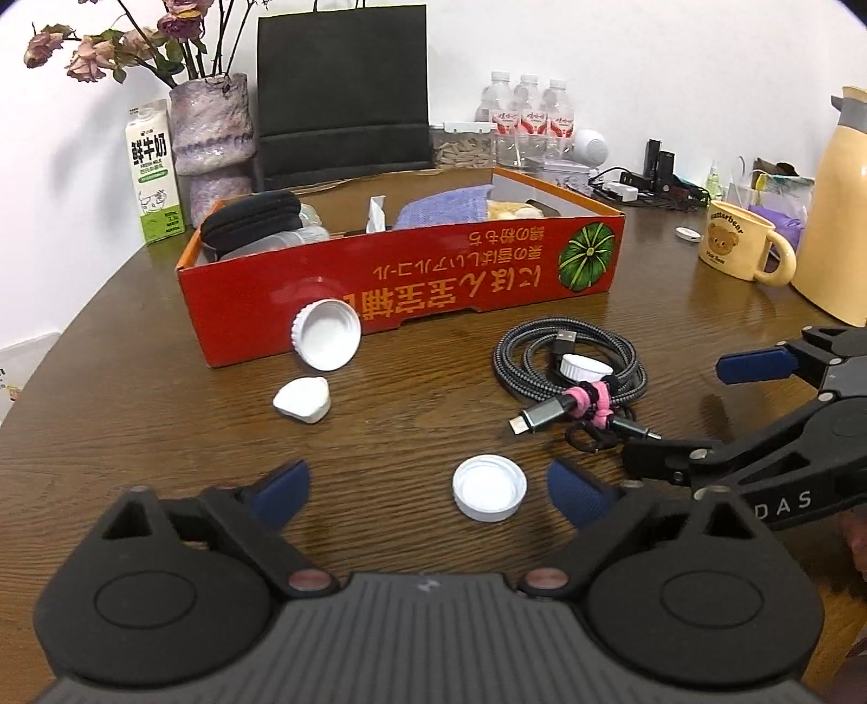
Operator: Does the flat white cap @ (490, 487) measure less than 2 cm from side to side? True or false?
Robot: False.
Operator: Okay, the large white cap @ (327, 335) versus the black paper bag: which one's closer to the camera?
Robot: Of the large white cap @ (327, 335) and the black paper bag, the shallower in depth is the large white cap.
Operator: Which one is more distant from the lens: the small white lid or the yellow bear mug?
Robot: Given the small white lid and the yellow bear mug, the farther one from the lens is the yellow bear mug.
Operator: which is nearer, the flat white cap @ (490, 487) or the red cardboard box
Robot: The nearer to the camera, of the flat white cap @ (490, 487) and the red cardboard box, is the flat white cap.
